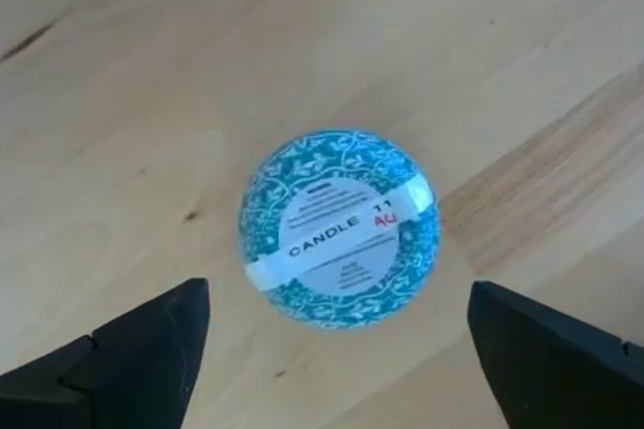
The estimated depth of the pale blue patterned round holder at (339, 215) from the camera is 0.126 m.
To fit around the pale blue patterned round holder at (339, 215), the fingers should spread 0.058 m.
